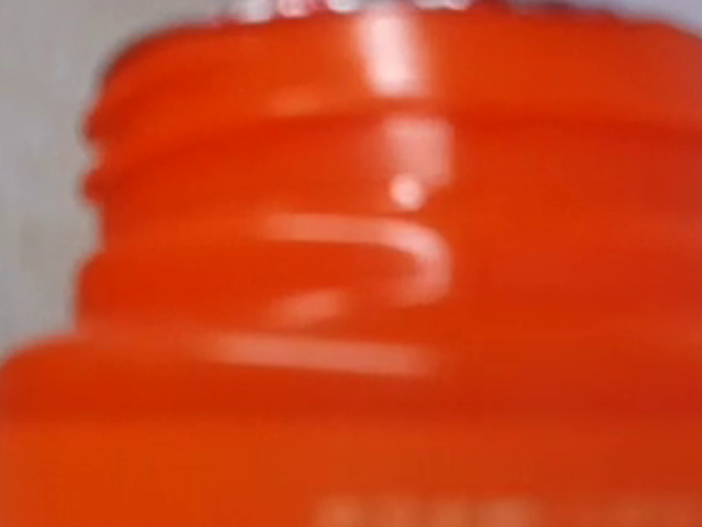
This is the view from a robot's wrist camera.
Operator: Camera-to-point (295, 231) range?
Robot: 0.058 m
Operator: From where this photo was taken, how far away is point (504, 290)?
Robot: 0.055 m
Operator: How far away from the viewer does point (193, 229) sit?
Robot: 0.061 m
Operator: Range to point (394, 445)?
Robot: 0.051 m
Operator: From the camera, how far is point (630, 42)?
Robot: 0.060 m
